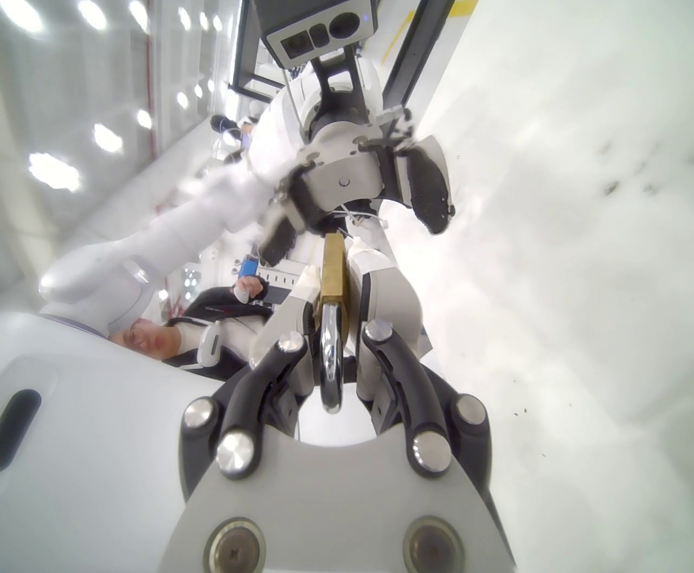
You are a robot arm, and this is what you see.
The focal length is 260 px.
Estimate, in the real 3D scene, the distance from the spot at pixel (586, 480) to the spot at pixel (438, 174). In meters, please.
0.216 m
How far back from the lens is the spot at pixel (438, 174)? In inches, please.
5.9 in
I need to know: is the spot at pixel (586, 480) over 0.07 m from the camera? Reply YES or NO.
YES
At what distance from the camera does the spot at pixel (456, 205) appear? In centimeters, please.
33.7 cm
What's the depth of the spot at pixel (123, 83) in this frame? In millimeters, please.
3195 mm
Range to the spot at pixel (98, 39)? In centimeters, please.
264.2 cm
